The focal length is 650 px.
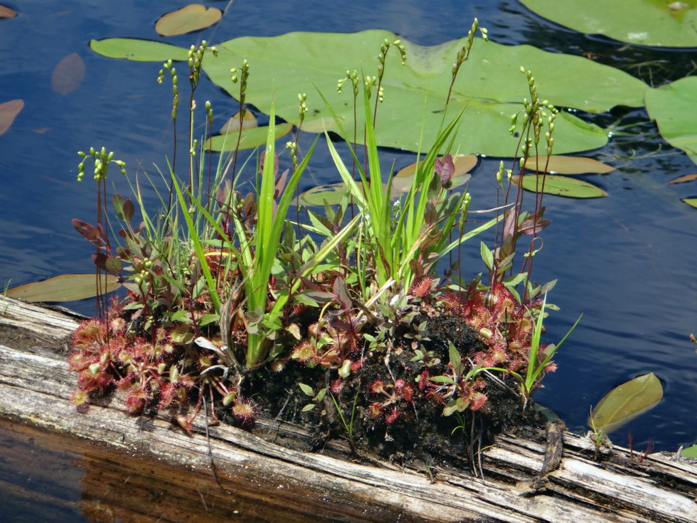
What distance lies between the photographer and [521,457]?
1.74 meters

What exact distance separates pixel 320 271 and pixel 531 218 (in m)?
0.63

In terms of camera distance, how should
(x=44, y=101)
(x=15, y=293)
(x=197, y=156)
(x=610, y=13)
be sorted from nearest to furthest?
(x=15, y=293)
(x=197, y=156)
(x=44, y=101)
(x=610, y=13)

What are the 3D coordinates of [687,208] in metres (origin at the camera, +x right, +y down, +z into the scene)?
(1.64, -0.26, 3.15)

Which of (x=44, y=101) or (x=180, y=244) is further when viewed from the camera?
(x=44, y=101)

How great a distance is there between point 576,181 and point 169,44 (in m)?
2.58

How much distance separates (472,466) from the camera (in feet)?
5.69

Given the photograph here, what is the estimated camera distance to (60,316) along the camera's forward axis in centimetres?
216

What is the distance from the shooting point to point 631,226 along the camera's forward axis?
306 centimetres

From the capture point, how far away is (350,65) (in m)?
3.72

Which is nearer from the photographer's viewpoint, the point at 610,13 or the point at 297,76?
the point at 297,76

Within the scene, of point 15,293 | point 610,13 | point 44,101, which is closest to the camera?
point 15,293

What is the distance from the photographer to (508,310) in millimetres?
1911

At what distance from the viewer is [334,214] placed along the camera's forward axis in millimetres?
1896

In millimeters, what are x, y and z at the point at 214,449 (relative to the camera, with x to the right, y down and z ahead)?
(-360, 504, 1751)

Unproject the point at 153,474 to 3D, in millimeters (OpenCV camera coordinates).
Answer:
(-513, 562, 1714)

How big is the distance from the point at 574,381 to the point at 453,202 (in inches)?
39.4

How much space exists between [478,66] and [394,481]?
2.72 m

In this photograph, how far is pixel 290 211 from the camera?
118 inches

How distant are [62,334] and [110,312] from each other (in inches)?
9.1

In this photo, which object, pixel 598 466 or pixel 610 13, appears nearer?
pixel 598 466

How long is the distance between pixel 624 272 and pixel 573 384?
69 centimetres

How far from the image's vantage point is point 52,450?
1.77 metres
